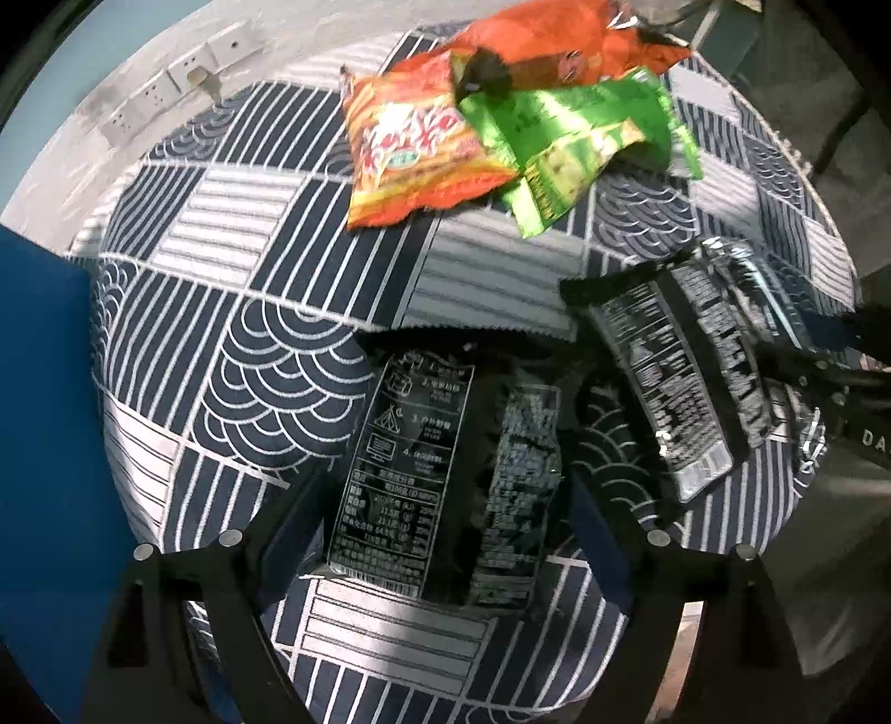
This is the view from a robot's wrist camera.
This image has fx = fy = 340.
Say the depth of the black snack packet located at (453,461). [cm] Around 10.4 cm
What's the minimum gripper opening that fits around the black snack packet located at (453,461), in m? Around 0.068 m
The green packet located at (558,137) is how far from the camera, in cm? Around 12.0 cm
